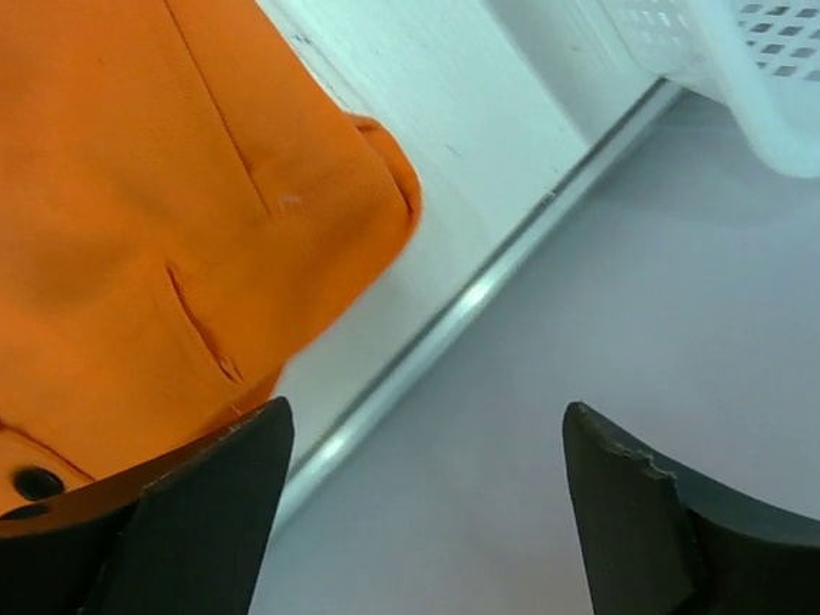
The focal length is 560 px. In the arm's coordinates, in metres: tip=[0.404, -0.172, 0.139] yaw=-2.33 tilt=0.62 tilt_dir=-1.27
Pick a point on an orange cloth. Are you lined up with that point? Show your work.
Orange cloth: pixel (112, 316)
Spot straight below the gripper: (345, 295)
Offset right in the image ~ -0.095 m
Offset up in the image ~ 0.002 m
Image right, in the arm's axes = (cos(yaw), sin(yaw)) = (cos(-2.33), sin(-2.33)) = (-0.688, -0.725)
Image up, in the arm's axes = (-sin(yaw), cos(yaw)) = (0.725, -0.688)
Move = offset right * image right + offset up * image up = -0.095 * (-0.688, -0.725) + 0.002 * (0.725, -0.688) = (0.067, 0.067) m
New position = tip + move = (0.404, -0.172) + (0.067, 0.067) = (0.471, -0.105) m
Distance to move = sqrt(0.067**2 + 0.067**2) = 0.095 m
Lined up (within 0.02 m)? 0.095 >= 0.02, so no
